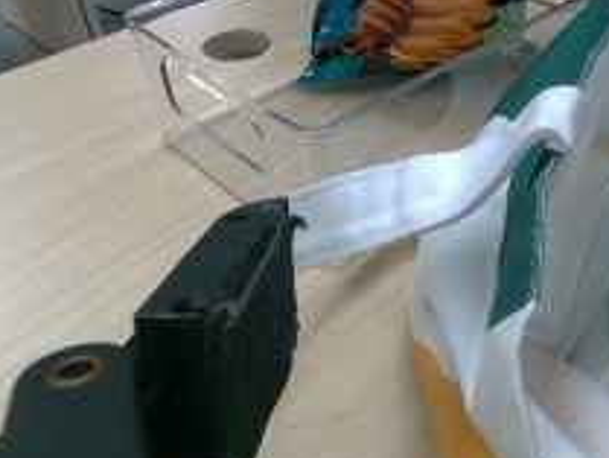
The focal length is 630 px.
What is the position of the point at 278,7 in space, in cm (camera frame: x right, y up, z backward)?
(-2.0, 17.6, -50.7)

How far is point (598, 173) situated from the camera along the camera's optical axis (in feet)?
0.956

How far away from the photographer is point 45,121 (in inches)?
16.35

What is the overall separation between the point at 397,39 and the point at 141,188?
0.545ft

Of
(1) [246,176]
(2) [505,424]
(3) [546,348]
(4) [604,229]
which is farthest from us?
(1) [246,176]

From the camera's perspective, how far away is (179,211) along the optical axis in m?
0.341

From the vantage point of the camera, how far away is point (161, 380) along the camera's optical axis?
0.235ft

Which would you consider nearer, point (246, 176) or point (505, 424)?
point (505, 424)

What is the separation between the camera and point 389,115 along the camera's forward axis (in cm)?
27.2

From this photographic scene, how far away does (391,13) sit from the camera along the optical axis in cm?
35.5

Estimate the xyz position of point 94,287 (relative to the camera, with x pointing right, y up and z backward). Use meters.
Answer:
(-0.092, -0.026, -0.308)

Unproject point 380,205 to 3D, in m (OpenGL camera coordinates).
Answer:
(0.018, 0.005, -0.149)

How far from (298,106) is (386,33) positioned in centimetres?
7.4

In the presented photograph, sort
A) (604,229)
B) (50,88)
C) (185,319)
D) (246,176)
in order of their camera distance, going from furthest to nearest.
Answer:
1. (50,88)
2. (246,176)
3. (604,229)
4. (185,319)

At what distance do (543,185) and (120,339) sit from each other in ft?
0.659

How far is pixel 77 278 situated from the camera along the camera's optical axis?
0.313 meters

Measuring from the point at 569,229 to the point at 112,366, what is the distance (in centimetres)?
23.9

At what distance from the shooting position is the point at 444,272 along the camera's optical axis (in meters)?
0.189

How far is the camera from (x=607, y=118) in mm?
281

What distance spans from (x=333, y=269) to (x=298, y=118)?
0.129 metres

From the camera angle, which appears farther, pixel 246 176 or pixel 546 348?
pixel 246 176

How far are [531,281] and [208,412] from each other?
8.2 cm

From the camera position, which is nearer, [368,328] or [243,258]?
[243,258]
